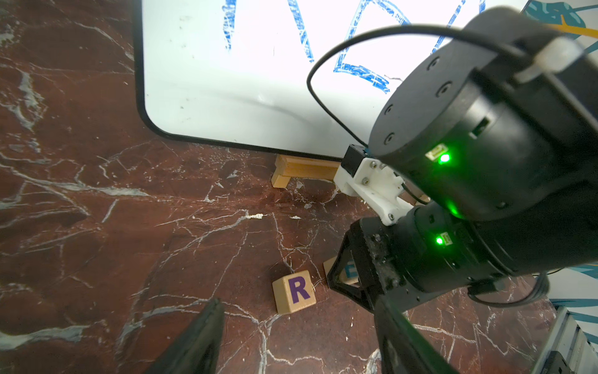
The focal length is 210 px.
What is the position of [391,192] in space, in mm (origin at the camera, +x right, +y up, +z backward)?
(86, -5, -193)

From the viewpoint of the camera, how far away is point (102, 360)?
0.142m

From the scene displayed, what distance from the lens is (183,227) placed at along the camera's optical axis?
0.667 feet

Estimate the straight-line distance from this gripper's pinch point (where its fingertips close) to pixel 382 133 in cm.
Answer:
9.2

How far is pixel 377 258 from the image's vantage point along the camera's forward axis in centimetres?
15.5

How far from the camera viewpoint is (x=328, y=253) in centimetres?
26.8

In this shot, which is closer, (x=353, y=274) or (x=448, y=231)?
(x=448, y=231)

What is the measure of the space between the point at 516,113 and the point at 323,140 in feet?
0.630

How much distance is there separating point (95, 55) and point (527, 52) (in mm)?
373

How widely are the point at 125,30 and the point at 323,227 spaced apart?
366 millimetres

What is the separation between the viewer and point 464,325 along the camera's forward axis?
32.5cm

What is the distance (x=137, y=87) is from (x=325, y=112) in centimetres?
17.3

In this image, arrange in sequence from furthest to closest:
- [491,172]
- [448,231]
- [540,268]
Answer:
1. [448,231]
2. [540,268]
3. [491,172]

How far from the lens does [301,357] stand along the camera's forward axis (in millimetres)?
199

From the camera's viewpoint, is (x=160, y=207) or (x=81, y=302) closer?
(x=81, y=302)

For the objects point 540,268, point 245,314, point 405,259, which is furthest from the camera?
point 245,314

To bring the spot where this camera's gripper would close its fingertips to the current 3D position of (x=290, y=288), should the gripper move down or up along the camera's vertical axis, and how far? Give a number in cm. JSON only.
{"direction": "down", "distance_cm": 3.8}

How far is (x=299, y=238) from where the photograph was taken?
0.259 metres

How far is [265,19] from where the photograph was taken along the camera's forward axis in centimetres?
16.8

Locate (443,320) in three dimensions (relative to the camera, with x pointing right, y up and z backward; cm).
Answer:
(21.6, -18.6, -31.0)

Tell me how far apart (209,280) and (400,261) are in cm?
16.6

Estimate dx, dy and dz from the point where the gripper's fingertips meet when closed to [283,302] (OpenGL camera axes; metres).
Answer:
(-0.014, -0.052, -0.101)

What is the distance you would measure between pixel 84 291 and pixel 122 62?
247mm

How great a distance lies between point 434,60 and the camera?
10.7cm

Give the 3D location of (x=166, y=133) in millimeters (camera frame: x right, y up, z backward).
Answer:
(-115, 43, -182)

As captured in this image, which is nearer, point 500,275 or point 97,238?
point 500,275

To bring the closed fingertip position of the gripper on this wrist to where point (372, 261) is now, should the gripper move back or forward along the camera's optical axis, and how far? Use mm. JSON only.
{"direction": "forward", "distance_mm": 57}
